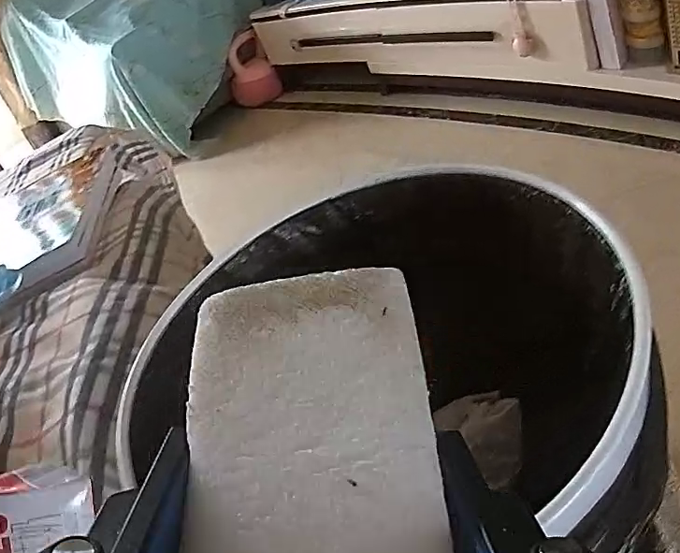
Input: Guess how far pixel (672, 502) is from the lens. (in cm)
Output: 39.1 cm
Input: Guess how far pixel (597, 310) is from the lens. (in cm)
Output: 20.1 cm
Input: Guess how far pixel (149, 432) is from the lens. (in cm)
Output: 21.4 cm
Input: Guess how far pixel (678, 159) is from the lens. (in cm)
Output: 97.9 cm
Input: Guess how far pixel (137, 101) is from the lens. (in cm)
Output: 168.1 cm
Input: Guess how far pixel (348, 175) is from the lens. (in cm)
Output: 138.2 cm
